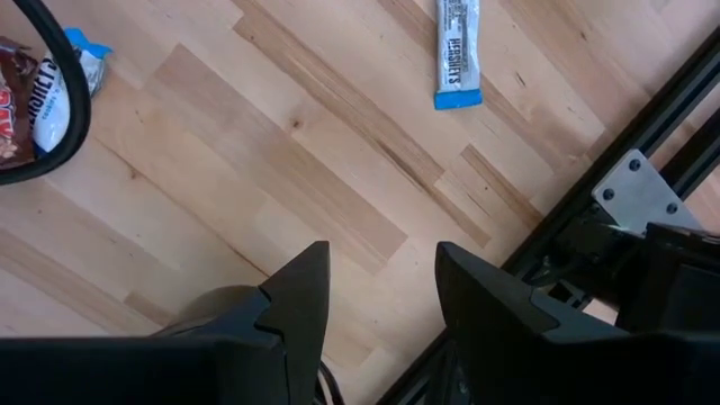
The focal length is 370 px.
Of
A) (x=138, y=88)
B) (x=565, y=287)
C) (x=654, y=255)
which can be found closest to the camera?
(x=654, y=255)

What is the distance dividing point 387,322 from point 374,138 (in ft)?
0.502

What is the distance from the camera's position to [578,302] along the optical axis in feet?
1.016

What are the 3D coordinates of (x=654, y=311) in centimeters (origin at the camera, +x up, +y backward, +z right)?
(-5.7, -18.5, 15.1)

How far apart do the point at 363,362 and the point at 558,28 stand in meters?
0.311

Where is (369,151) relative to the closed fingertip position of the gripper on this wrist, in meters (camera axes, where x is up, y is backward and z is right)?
(0.055, -0.169, -0.002)

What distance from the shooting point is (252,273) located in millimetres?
284

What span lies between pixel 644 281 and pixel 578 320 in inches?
7.06

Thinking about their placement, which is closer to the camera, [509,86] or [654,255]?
[654,255]

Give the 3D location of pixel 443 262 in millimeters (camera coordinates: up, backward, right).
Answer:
(-17, -99, 23)

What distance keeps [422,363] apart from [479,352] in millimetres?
260

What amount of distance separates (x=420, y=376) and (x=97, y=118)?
313 millimetres

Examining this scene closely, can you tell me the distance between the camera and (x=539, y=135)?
11.59 inches

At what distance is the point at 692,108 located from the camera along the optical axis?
0.941ft

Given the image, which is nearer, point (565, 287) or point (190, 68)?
point (190, 68)

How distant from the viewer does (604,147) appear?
1.000 feet

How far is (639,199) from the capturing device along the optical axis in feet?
0.951

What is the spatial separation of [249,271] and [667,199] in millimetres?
339

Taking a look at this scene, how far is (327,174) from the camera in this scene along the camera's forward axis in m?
0.277

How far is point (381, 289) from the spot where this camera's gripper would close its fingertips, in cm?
20.1

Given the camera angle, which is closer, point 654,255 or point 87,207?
point 654,255

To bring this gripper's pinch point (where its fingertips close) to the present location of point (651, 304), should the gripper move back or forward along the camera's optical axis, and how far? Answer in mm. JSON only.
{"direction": "forward", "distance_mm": 78}

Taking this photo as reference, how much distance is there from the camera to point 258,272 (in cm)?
28.5

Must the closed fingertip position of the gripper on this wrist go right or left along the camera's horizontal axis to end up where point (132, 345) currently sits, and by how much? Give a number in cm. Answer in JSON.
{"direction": "left", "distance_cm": 3.2}

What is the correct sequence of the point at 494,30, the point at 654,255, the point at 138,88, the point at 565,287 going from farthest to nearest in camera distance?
the point at 565,287, the point at 494,30, the point at 138,88, the point at 654,255

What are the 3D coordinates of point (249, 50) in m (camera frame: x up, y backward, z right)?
(0.103, -0.252, -0.075)

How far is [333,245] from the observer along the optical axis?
28.9 centimetres
